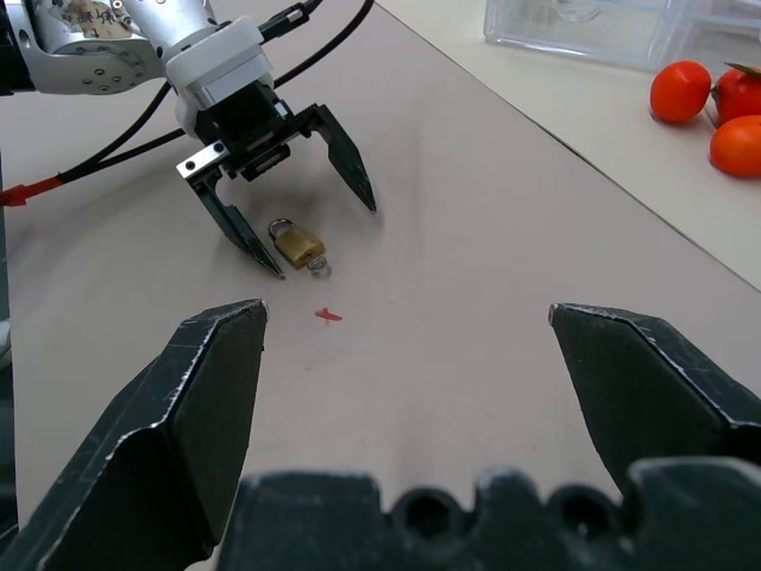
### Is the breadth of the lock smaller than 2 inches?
Yes.

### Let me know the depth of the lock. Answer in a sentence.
The depth is 10.9 inches.

